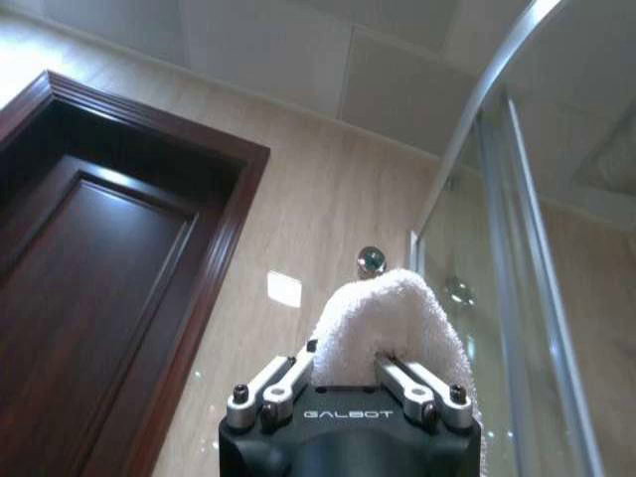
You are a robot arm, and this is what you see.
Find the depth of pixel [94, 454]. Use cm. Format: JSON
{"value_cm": 76.8}

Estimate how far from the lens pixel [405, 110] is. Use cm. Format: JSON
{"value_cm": 117.7}

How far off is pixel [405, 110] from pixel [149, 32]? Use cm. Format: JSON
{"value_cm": 99.3}

